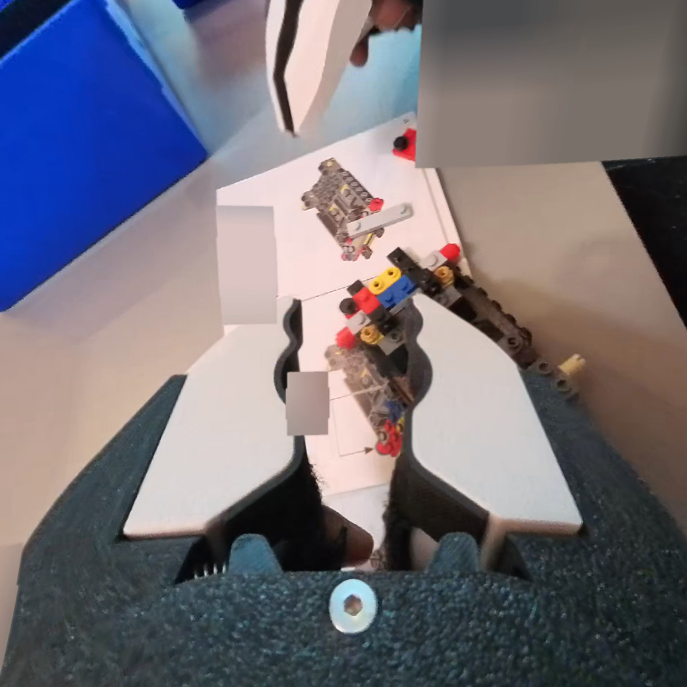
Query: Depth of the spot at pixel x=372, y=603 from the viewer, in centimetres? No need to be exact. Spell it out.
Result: five centimetres
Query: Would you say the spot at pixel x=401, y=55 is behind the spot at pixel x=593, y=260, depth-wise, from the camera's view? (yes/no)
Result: yes
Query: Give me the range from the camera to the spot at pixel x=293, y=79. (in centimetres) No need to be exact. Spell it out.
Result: sixteen centimetres
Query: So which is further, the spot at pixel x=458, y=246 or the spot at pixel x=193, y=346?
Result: the spot at pixel x=193, y=346
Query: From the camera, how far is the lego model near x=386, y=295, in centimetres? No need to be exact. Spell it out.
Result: seventeen centimetres
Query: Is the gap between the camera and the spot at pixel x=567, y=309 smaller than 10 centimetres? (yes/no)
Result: no
